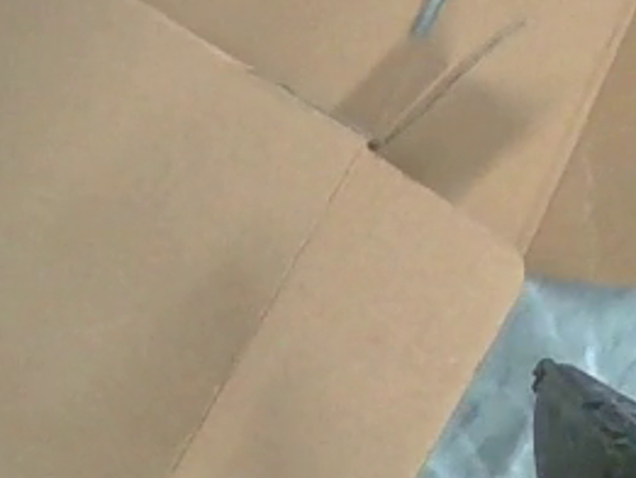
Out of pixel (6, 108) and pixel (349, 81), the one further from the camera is pixel (349, 81).
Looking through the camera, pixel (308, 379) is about 0.263 metres away.
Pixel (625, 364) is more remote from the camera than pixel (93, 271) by 0.086 metres.
